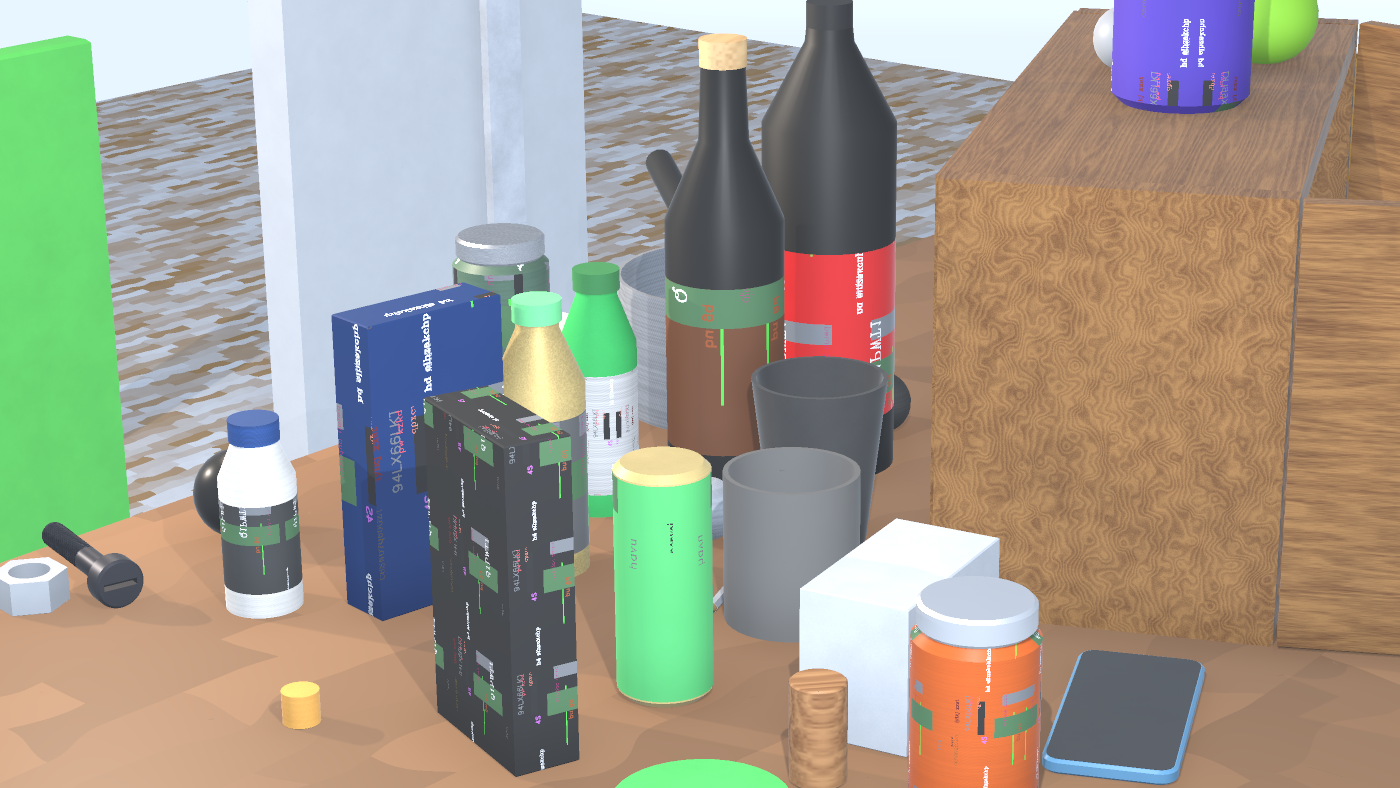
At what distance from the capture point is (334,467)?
1.860 metres

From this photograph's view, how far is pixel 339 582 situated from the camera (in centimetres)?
166.9

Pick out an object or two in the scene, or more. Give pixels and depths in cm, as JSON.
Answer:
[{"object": "bottle", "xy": [604, 375], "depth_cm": 173.6}, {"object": "cap", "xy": [300, 705], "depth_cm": 147.1}]

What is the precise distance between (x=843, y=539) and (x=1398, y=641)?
0.314 metres

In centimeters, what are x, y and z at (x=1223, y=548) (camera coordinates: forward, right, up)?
(155.4, 29.4, -8.7)

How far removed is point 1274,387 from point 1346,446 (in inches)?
1.99

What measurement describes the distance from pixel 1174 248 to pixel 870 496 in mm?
293

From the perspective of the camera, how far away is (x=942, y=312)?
155.7cm

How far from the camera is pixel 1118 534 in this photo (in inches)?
61.76

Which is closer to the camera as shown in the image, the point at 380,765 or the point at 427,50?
the point at 380,765

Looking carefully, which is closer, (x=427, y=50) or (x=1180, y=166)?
(x=1180, y=166)

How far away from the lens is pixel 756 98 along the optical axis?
6850mm

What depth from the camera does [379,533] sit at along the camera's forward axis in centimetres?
159.4

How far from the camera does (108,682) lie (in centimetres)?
153.5

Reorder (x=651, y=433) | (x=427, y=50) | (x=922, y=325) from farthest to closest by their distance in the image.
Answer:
(x=427, y=50), (x=922, y=325), (x=651, y=433)

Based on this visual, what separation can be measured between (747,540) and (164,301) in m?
3.831

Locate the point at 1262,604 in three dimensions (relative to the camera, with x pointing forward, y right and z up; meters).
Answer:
(1.558, 0.317, -0.119)

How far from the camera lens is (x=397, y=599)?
63.56 inches
